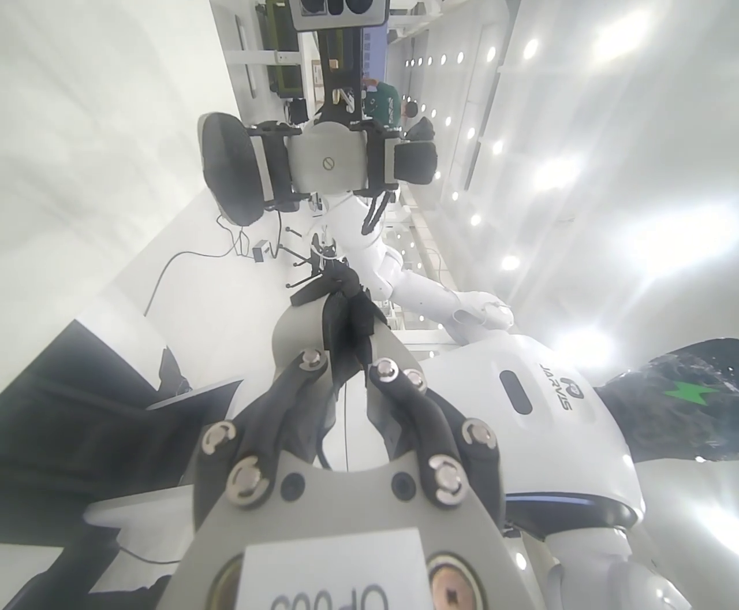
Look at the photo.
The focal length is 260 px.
Depth comparison between the surface at (511, 146) and the surface at (78, 289): which is farther?

surface at (511, 146)

From the camera, how far is the surface at (559, 548) in metres? Just the number.

0.3

How far back from the lens is the surface at (410, 60) in metres? Just the number.

5.2

depth from camera for the surface at (532, 107)
Measure in metres. Just the number.

3.9

Estimate how far from the lens the surface at (548, 440) is. Measure in metres. Just the number.

0.3

